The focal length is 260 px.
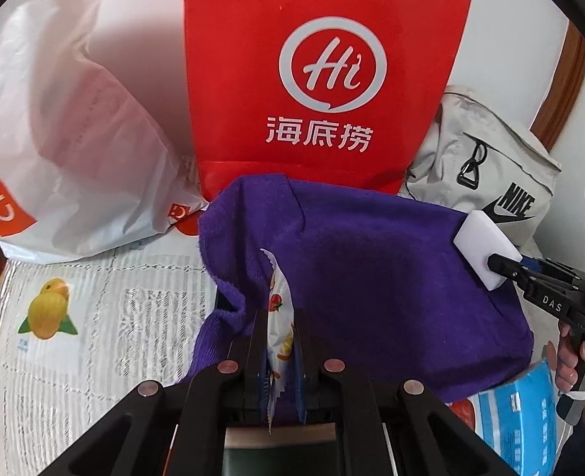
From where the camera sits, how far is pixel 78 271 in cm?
18.7

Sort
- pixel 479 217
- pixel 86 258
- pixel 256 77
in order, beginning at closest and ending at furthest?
pixel 256 77, pixel 86 258, pixel 479 217

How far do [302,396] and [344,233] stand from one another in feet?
0.70

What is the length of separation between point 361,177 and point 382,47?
0.453ft

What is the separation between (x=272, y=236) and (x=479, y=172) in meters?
0.28

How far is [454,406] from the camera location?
0.17m

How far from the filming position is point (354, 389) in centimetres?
6.0

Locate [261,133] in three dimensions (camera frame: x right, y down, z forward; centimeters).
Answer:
(-2.7, -9.2, 21.2)

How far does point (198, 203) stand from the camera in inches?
10.17

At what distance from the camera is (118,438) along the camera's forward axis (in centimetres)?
3.8

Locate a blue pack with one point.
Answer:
[521,425]

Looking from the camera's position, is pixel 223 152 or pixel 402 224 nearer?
pixel 223 152

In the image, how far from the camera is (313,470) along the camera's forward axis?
0.09 meters

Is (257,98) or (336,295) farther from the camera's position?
(336,295)

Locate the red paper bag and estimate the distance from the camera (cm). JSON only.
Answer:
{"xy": [316, 68], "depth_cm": 16.6}

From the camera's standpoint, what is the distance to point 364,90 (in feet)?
0.60

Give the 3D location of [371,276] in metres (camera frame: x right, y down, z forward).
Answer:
(0.076, 0.036, 0.238)

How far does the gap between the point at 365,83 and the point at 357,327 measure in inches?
7.96

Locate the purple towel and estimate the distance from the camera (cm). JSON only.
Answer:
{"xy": [387, 287], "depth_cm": 23.4}

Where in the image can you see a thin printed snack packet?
(281,324)

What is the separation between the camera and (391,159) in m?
0.24
